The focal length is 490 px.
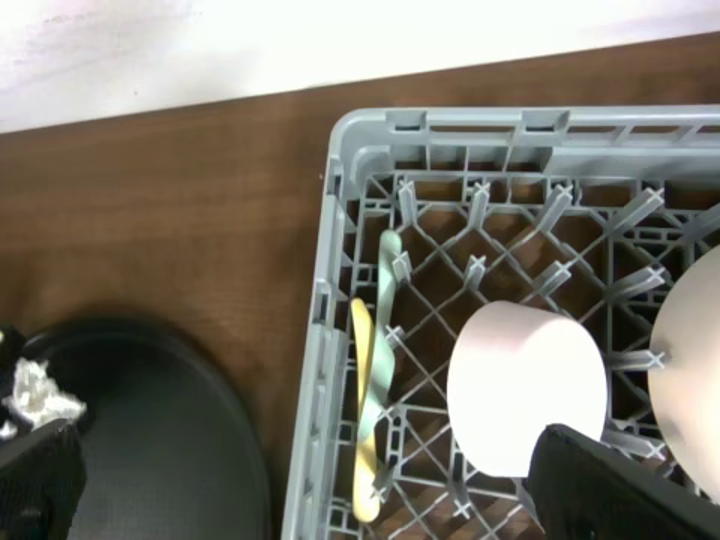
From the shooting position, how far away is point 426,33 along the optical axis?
436mm

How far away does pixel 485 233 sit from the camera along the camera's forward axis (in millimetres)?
432

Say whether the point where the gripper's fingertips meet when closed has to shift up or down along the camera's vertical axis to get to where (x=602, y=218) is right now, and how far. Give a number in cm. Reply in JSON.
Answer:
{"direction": "up", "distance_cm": 7.6}

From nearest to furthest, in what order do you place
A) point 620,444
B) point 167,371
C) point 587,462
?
1. point 587,462
2. point 620,444
3. point 167,371

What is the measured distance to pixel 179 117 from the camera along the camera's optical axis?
20.74 inches

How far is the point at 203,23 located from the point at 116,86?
0.146 meters

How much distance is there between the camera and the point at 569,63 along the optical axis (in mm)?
470

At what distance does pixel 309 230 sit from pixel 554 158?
22.0cm

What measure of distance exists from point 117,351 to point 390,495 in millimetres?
296

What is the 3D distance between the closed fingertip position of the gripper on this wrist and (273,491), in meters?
0.368

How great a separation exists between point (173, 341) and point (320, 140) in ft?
0.819

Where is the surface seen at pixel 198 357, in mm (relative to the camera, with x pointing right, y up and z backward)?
(-155, -84, -454)

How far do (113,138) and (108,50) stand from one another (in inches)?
5.17

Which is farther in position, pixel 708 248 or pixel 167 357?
pixel 167 357

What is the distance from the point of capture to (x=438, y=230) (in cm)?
43.9

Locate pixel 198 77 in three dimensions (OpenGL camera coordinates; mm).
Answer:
(-164, 196, -478)

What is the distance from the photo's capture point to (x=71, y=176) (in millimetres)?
533

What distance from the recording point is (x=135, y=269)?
492mm

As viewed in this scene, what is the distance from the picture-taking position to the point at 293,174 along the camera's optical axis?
490 millimetres

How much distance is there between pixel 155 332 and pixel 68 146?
0.265 metres

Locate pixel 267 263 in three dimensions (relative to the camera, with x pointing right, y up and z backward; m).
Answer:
(-0.091, 0.007, -0.471)

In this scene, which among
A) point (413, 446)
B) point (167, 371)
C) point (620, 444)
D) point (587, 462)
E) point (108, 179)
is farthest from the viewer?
point (108, 179)

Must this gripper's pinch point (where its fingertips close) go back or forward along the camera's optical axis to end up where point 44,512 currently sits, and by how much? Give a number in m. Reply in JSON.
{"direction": "back", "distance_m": 0.018}

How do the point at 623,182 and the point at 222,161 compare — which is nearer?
the point at 623,182

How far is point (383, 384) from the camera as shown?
0.398m

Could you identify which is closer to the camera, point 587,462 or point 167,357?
point 587,462

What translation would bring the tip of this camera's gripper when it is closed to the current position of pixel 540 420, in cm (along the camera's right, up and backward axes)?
(11.7, -5.5, -20.8)
